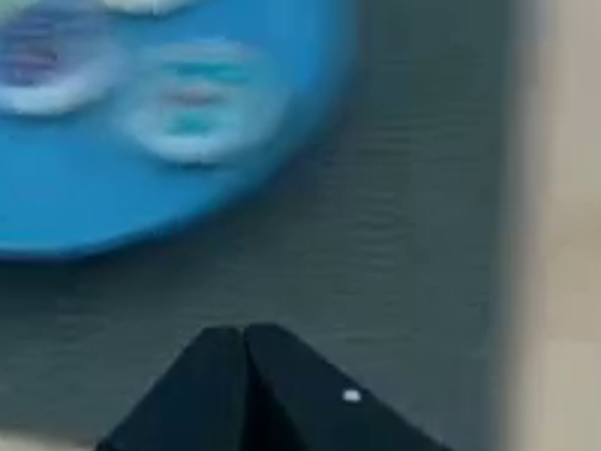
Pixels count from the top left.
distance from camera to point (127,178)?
~33.4 cm

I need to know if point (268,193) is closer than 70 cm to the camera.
yes

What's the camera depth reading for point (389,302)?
~32.3 cm

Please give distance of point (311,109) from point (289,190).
~2.9 cm

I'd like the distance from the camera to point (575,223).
~34.2 cm

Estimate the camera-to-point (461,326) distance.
~31.9 cm

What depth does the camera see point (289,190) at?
~34.6 cm

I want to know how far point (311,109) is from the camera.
~34.0 cm

